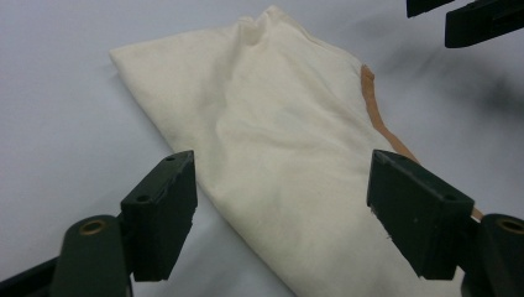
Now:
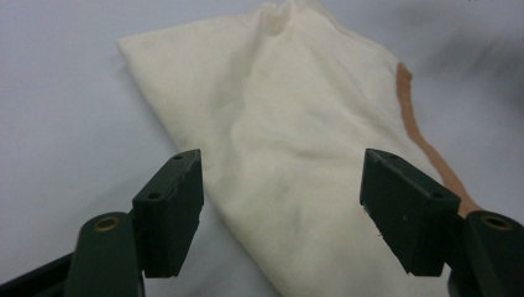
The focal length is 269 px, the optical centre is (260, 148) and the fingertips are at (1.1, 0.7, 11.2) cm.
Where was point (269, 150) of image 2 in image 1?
[251, 142]
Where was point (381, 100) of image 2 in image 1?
[348, 98]
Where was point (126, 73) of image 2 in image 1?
[119, 80]
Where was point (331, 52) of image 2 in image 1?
[303, 58]
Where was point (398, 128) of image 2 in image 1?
[364, 120]
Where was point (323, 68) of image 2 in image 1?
[296, 72]
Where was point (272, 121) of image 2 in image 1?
[252, 118]
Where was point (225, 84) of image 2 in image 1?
[209, 86]
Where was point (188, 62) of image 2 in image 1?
[175, 68]
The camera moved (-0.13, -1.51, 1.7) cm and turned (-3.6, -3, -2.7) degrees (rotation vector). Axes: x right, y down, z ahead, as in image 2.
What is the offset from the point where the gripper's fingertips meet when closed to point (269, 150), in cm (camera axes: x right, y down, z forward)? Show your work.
In image 1: (251, 142)
Lens distortion: small
Corrected for the turn = (251, 142) rotated by (3.6, 3, 2.7) degrees = (266, 125)
Parallax in y = 125 - 150 = -25 px
Pixels from centre = 125 - 148 = -23 px
Depth = (focal length · move down - pixels from centre · move ahead) / parallax = (269 · (-1.51) - (-23) · 1.7) / (-25) = (-406.19 - (-39.1)) / (-25) = -367.09 / (-25) = 14.7 cm
Right of the camera = (x - centre x) · depth / focal length = (269 - 260) · 14.7 / 269 = 0.5 cm
Down from the camera = (y - centre y) · depth / focal length = (150 - 148) · 14.7 / 269 = 0.1 cm
Offset = (right, down, depth) - fingertips = (0.5, 0.1, 14.7) - (1.1, 0.7, 11.2) = (-0.6, -0.6, 3.5) cm
Between the fingers? no
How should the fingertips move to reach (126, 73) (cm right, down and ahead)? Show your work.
In image 1: (119, 80)
Lens distortion: small
Corrected for the turn = (119, 80) rotated by (3.6, 3, 2.7) degrees = (138, 57)
Parallax in y = 57 - 73 = -16 px
Pixels from centre = 57 - 148 = -91 px
Depth = (focal length · move down - pixels from centre · move ahead) / parallax = (269 · (-1.51) - (-91) · 1.7) / (-16) = (-406.19 - (-154.7)) / (-16) = -251.49 / (-16) = 15.7 cm
Right of the camera = (x - centre x) · depth / focal length = (126 - 260) · 15.7 / 269 = -7.8 cm
Down from the camera = (y - centre y) · depth / focal length = (73 - 148) · 15.7 / 269 = -4.4 cm
Offset = (right, down, depth) - fingertips = (-7.8, -4.4, 15.7) - (1.1, 0.7, 11.2) = (-8.9, -5.1, 4.5) cm
Between the fingers? no
